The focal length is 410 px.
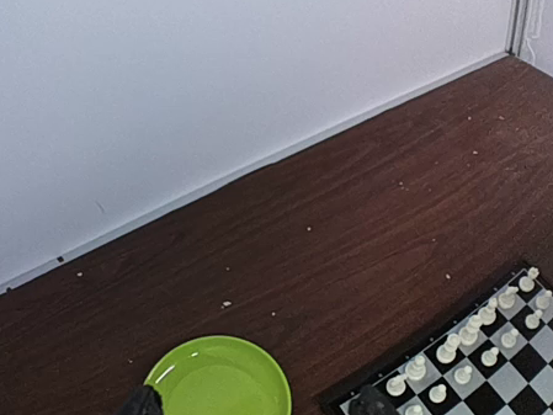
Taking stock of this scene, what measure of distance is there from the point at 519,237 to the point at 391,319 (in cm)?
20.2

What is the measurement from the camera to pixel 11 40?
0.35 m

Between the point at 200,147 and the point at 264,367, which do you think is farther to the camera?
the point at 200,147

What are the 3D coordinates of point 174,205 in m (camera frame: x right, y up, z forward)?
(-0.145, 0.003, 0.579)

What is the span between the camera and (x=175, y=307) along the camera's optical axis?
46.2 cm

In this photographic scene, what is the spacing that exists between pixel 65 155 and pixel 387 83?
1.693ft

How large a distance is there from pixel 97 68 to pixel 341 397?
43.4cm

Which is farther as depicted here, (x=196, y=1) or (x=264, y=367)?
(x=196, y=1)

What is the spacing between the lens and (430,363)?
36.0 centimetres

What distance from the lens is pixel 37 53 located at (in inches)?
14.94

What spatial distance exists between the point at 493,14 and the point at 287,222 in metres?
0.61

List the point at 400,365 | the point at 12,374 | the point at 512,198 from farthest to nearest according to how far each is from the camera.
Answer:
the point at 512,198, the point at 12,374, the point at 400,365

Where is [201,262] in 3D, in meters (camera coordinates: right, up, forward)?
(-0.092, -0.068, 0.502)

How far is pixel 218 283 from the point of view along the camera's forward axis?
478 millimetres

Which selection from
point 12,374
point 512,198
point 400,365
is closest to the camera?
point 400,365

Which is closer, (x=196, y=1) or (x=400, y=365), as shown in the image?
(x=400, y=365)

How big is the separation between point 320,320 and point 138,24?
0.39 metres

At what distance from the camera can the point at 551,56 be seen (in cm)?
71.8

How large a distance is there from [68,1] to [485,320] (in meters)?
0.54

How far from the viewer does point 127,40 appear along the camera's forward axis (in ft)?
1.39

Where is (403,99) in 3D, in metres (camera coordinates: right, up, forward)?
(0.219, 0.184, 0.675)

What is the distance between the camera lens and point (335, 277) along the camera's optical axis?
46.3 cm

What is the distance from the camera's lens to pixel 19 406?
0.38m
